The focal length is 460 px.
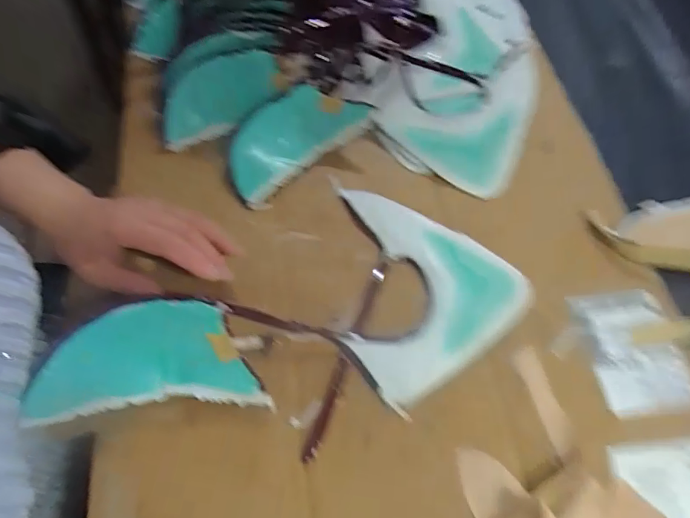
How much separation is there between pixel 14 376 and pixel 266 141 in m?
0.294

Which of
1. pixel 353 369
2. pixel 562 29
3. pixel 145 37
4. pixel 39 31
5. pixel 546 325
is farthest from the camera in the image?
pixel 39 31

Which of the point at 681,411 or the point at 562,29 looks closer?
the point at 681,411

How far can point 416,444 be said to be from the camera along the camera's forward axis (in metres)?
0.345

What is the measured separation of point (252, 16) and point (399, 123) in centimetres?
17.6

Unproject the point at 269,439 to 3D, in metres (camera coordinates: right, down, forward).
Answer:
(-0.055, 0.131, 0.338)

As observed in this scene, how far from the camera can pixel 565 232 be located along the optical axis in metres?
0.450

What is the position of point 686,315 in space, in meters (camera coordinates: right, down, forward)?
(0.303, 0.050, 0.411)

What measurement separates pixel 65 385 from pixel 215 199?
0.201 meters

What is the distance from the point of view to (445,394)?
0.360 metres

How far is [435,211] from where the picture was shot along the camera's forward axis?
1.508 feet

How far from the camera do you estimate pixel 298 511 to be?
0.320m

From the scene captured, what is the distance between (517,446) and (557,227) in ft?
0.704

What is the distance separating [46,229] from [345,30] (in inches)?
12.87

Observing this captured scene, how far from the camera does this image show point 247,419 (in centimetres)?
34.1

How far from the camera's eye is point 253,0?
450 millimetres

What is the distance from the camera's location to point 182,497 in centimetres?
31.4

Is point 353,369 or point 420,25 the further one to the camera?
point 420,25

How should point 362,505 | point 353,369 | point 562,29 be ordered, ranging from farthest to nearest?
point 562,29 > point 353,369 > point 362,505

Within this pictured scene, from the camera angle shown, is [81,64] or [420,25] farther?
[81,64]

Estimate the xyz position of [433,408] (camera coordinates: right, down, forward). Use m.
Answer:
(0.068, 0.114, 0.356)

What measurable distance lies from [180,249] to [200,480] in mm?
162

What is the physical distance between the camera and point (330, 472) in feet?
1.091
